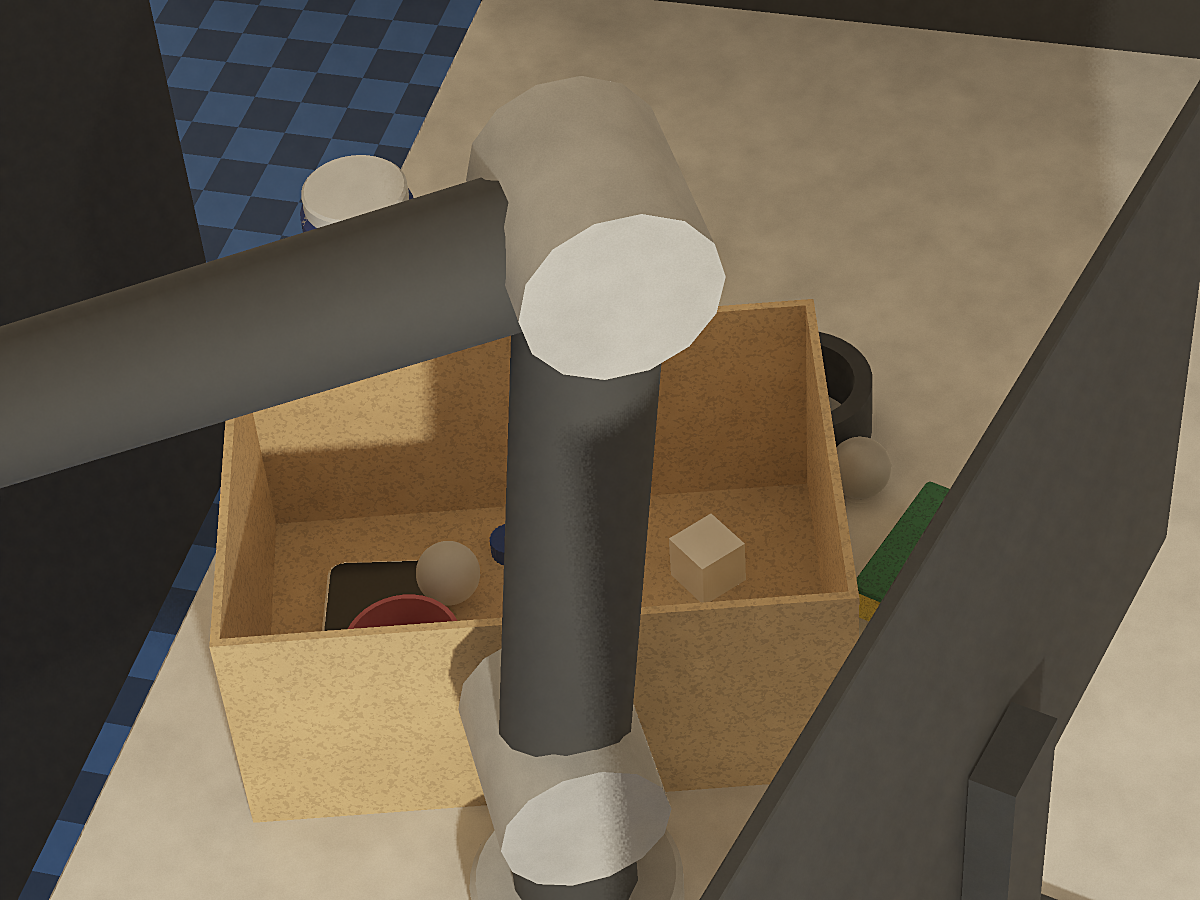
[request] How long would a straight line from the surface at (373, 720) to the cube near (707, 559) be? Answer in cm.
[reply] 27 centimetres
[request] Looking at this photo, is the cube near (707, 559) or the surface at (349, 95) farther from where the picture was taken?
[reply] The surface at (349, 95)
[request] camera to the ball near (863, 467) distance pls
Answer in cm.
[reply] 184 centimetres
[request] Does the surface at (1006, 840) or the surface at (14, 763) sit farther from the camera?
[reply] The surface at (14, 763)
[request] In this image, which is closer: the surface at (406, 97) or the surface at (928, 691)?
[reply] The surface at (928, 691)
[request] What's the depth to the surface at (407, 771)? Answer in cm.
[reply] 167 centimetres
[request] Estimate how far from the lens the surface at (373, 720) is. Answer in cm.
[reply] 164 centimetres
